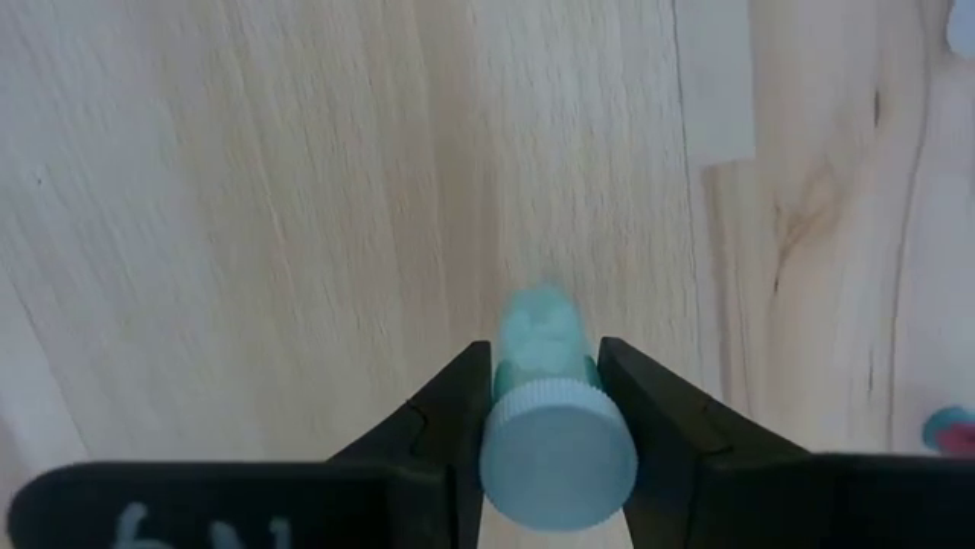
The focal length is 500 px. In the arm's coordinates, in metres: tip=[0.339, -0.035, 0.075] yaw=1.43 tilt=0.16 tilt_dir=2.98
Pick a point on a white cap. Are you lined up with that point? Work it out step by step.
White cap: at (556, 456)
Spot straight below the gripper: (543, 361)
Gap right in the picture ≈ 0.000 m
Gap up in the picture ≈ -0.005 m
Picture right, in the arm's axes = (cos(yaw), sin(yaw)) = (cos(1.43), sin(1.43)) = (0.140, 0.990)
Picture up, in the arm's axes = (-sin(yaw), cos(yaw)) = (-0.990, 0.140)
Move = gap right * picture right + gap up * picture up = 0.000 * (0.140, 0.990) + (-0.005) * (-0.990, 0.140) = (0.005, -0.001) m
Goal = tip + move = (0.339, -0.035) + (0.005, -0.001) = (0.344, -0.036) m
Distance to move = sqrt(0.005^2 + (-0.001)^2) = 0.005 m
Lined up (within 0.02 m)? 0.005 < 0.02, so yes
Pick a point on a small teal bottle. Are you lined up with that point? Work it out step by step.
Small teal bottle: at (543, 351)
Spot straight below the gripper: (543, 361)
Gap right in the picture ≈ -0.001 m
Gap up in the picture ≈ 0.004 m
Picture right, in the arm's axes = (cos(yaw), sin(yaw)) = (cos(1.43), sin(1.43)) = (0.140, 0.990)
Picture up, in the arm's axes = (-sin(yaw), cos(yaw)) = (-0.990, 0.140)
Move = gap right * picture right + gap up * picture up = -0.001 * (0.140, 0.990) + 0.004 * (-0.990, 0.140) = (-0.004, 0.000) m
Goal = tip + move = (0.339, -0.035) + (-0.004, 0.000) = (0.335, -0.035) m
Distance to move = sqrt((-0.004)^2 + 0.000^2) = 0.004 m
Lined up (within 0.02 m)? 0.004 < 0.02, so yes
